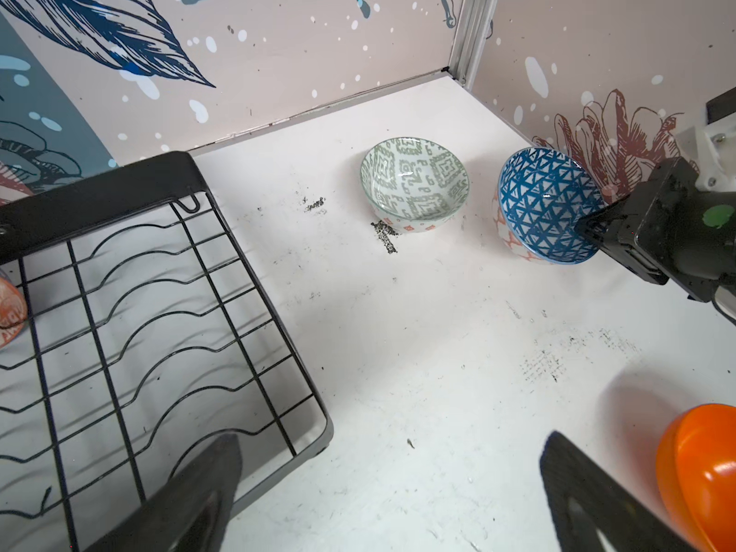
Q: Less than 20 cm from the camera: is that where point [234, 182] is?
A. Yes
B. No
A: B
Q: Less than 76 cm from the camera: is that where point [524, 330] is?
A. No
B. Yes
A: B
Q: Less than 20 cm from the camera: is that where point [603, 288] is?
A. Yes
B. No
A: B
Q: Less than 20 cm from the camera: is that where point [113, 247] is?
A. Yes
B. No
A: B
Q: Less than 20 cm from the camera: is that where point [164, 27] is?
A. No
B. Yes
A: A
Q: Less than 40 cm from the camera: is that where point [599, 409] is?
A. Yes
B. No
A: A
